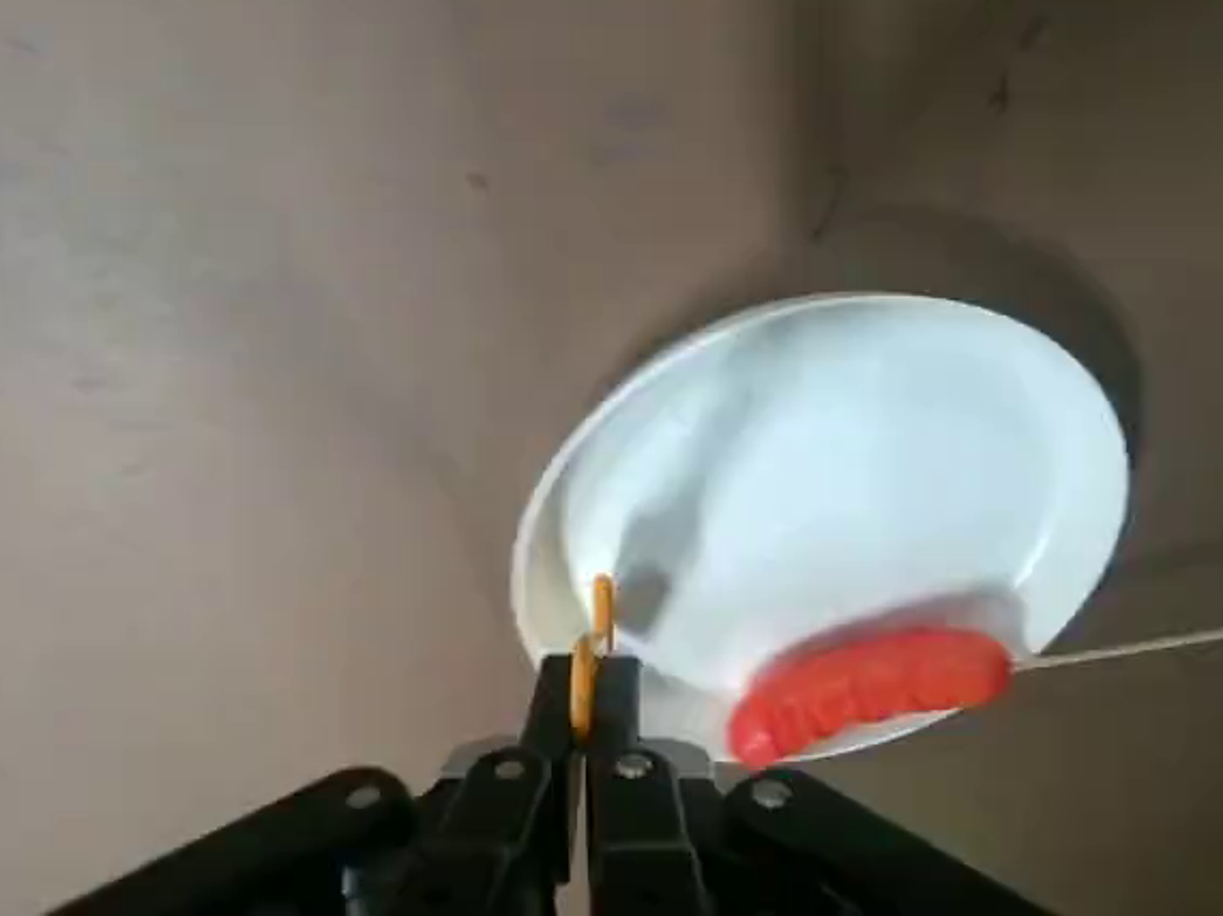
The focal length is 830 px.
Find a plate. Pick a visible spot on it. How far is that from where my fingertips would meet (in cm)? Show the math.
Where the fingertips would meet: pixel (594, 695), depth ≈ 15.6 cm
Plate: pixel (855, 464), depth ≈ 23.5 cm
Forward = object depth - fingertip depth = 23.5 - 15.6 = 7.9 cm
Right of the fingertips ≈ 6.9 cm
Down from the fingertips ≈ -3.8 cm
Distance = √(forward² + right² + down²) = √(7.9² + 6.9² + (-3.8)²) = 11.2 cm
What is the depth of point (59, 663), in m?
0.261
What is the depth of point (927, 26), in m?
0.184
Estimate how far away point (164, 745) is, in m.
0.286
